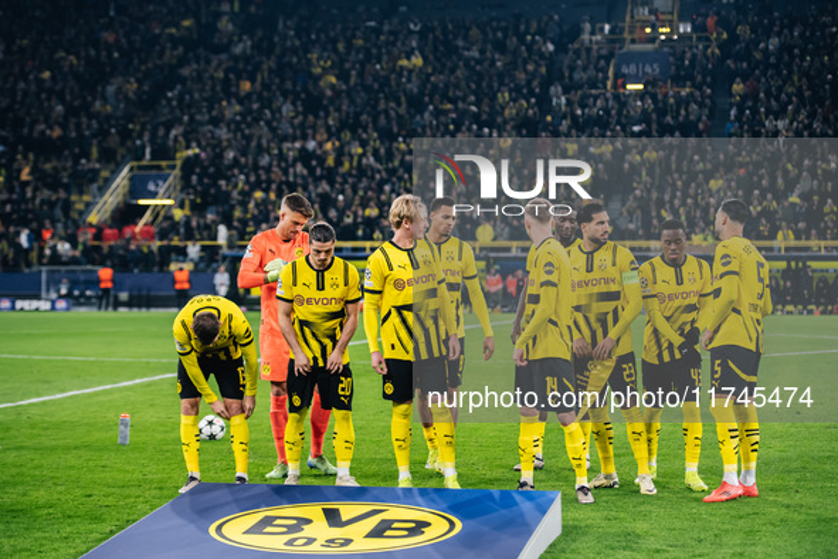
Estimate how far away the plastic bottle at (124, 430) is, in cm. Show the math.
Opposite edges: (125, 413), (123, 445)
Physical span ≈ 31.1 cm
Span in pixels = √((125 - 123)² + (445 - 413)²) = 32 px
Focal length ≈ 1030 px
Depth = focal length × physical span / span in pixels = 1030 × 31.1 / 32 = 1001.0 cm
